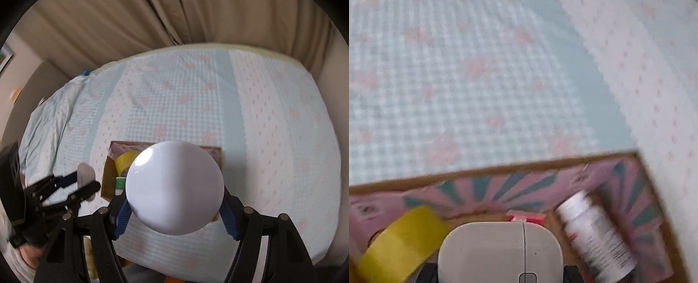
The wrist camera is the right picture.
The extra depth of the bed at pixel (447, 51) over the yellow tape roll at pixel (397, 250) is 26 cm.
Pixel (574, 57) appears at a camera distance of 56 cm.
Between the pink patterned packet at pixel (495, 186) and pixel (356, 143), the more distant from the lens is pixel (356, 143).
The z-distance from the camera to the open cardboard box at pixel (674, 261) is 29 cm.
